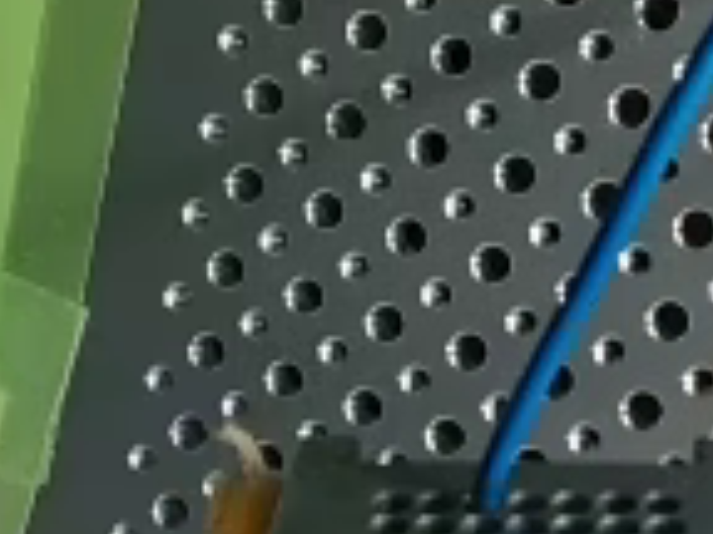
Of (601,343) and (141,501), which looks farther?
(141,501)

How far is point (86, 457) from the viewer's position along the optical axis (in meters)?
0.362

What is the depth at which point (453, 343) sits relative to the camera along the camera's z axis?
1.061 ft

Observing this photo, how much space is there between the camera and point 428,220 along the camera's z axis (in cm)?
32.2

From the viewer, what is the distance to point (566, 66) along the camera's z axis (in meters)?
0.306

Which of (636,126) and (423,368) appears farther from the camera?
(423,368)

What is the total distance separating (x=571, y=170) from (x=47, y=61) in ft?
0.416

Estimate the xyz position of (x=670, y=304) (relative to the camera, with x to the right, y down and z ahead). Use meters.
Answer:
(0.065, 0.008, 0.305)

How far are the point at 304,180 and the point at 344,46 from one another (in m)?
0.031

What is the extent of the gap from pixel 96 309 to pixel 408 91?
0.303 ft

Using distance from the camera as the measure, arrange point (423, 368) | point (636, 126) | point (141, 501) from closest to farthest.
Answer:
point (636, 126), point (423, 368), point (141, 501)

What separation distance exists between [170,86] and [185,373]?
2.58 inches

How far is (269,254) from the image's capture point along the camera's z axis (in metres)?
0.338

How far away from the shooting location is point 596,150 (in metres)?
0.306

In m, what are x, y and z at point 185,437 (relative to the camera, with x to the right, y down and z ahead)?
(-0.040, 0.040, 0.354)

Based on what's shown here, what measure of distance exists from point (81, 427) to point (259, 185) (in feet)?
0.245

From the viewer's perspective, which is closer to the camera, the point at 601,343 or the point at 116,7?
the point at 601,343

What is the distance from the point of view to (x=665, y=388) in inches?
12.03

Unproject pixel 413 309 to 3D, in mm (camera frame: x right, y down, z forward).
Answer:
(12, 9, 325)

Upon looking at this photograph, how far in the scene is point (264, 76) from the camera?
1.094ft

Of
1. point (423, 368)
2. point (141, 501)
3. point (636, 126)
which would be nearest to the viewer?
point (636, 126)

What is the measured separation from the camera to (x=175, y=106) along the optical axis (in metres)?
0.342

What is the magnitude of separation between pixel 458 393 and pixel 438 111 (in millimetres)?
61
